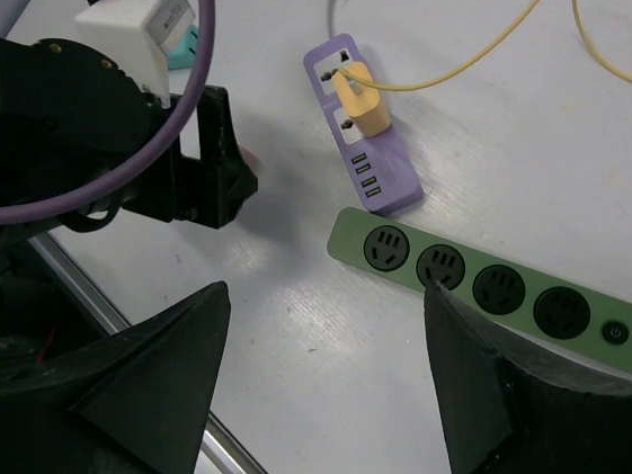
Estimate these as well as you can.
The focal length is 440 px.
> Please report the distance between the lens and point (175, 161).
30.4 centimetres.
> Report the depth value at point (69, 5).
54.4 centimetres.
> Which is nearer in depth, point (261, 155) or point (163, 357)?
Point (163, 357).
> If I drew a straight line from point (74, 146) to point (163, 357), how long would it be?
13.5 centimetres.
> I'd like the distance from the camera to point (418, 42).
39.2 centimetres.
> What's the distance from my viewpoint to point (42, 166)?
20.1 centimetres.
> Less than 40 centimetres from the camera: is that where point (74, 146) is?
Yes.
